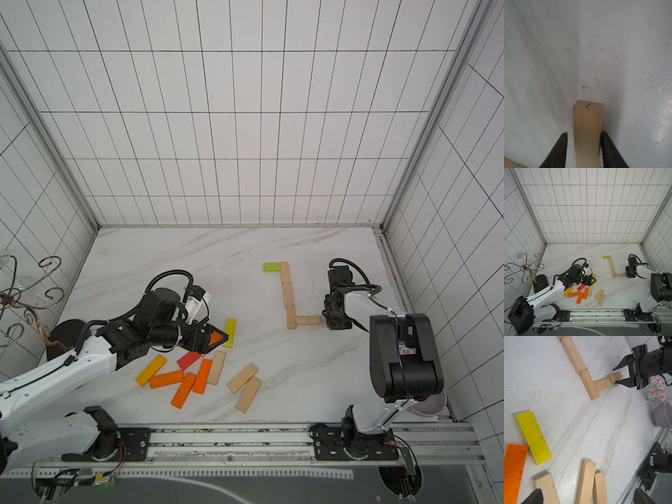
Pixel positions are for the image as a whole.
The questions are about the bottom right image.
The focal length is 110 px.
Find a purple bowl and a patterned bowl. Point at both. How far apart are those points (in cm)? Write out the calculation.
Purple bowl: pixel (665, 415), depth ≈ 45.2 cm
Patterned bowl: pixel (654, 389), depth ≈ 48.9 cm
Gap across the image ≈ 11.1 cm
Depth gap = 48.9 − 45.2 = 3.7 cm
Distance = √(gap across the image² + depth gap²) = √(11.1² + 3.7²) = 11.7 cm
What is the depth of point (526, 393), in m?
0.213
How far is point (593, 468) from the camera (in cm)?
25.5
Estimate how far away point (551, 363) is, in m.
0.258
